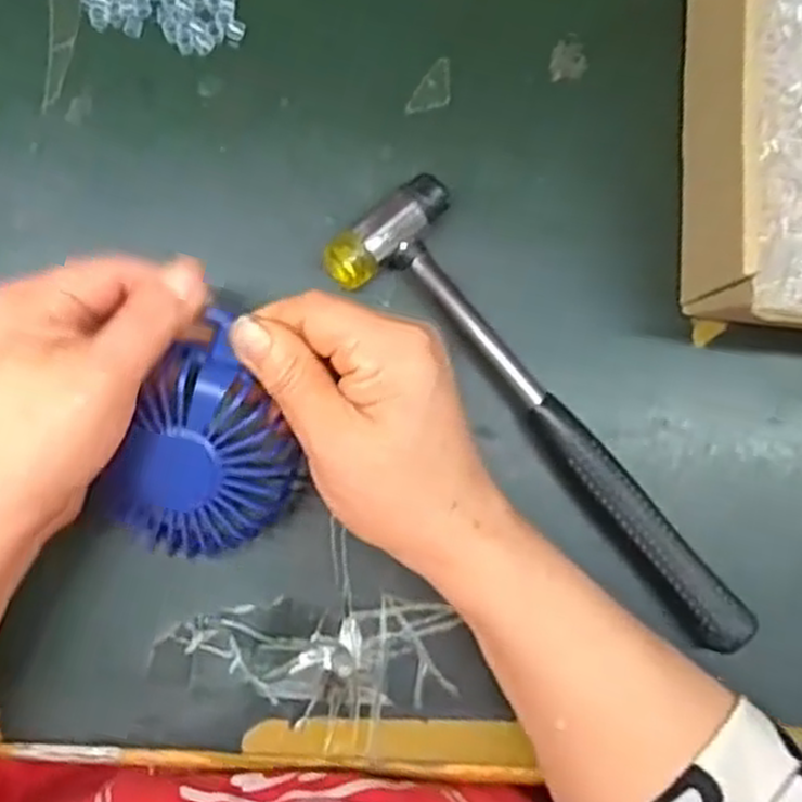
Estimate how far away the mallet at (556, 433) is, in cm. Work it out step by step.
Endpoints: (355, 220), (758, 624)
True size ≈ 24.8 cm
Size in the image = sqrt((758 - 355)^2 + (624 - 220)^2) = 571 px
Focal length ≈ 850 px
Distance from the camera = focal length * true size / size in the image = 850 * 24.8 / 571 = 36.9 cm
